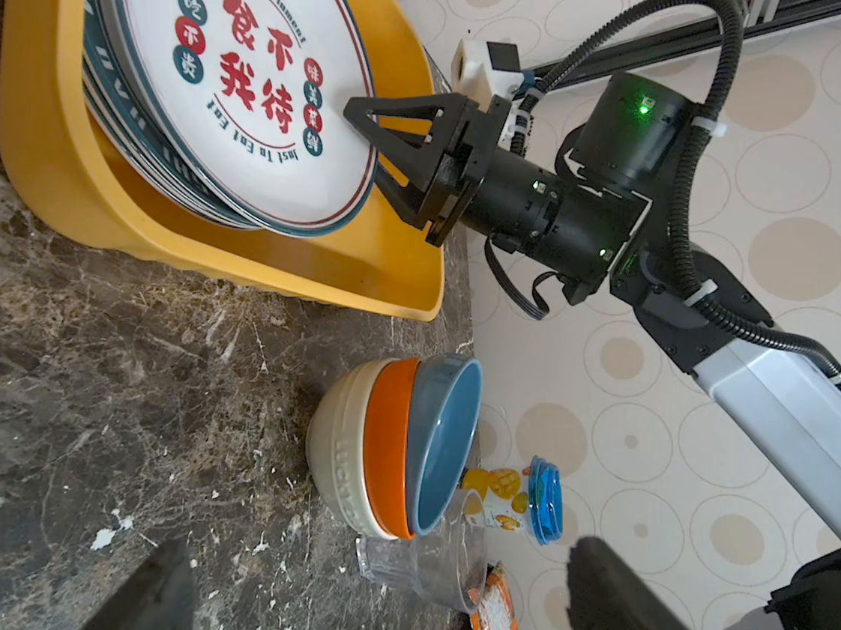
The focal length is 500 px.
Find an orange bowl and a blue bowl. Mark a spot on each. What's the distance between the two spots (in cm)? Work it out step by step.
Orange bowl: pixel (387, 413), depth: about 31.4 cm
Blue bowl: pixel (447, 388), depth: about 31.2 cm
Difference across the image: about 4.0 cm
Depth difference = 31.4 - 31.2 = 0.2 cm
Total distance = sqrt(difference across the image^2 + depth difference^2) = sqrt(4.0^2 + 0.2^2) = 4.0 cm
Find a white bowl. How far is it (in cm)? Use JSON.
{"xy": [337, 425], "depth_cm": 32.6}
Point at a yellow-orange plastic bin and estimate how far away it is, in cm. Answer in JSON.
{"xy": [372, 267], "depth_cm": 47.4}
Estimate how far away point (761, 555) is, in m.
0.644
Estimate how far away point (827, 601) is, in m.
0.331
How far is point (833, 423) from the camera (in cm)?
29.5
